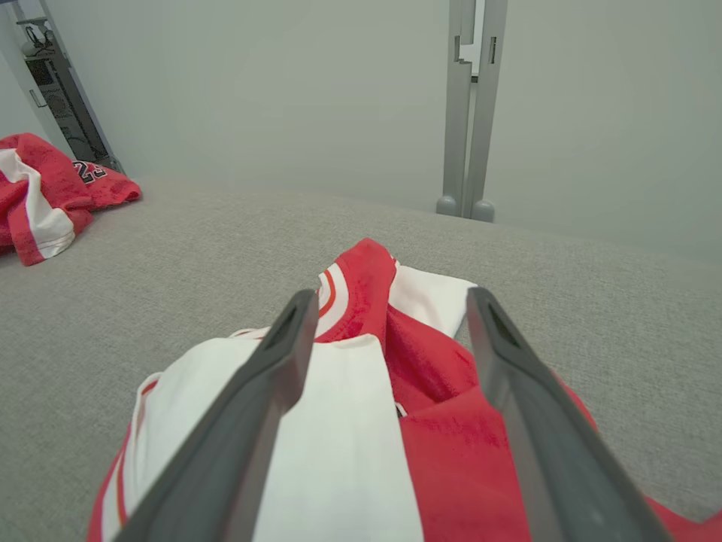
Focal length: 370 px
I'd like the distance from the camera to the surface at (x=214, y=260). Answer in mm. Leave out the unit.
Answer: 345
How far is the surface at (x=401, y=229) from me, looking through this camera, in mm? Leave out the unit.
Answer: 374
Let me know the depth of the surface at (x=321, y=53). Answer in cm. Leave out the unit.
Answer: 64.6
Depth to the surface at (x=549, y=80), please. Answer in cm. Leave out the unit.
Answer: 51.8
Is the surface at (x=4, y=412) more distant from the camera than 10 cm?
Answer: Yep
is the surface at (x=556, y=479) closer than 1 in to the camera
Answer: Nope
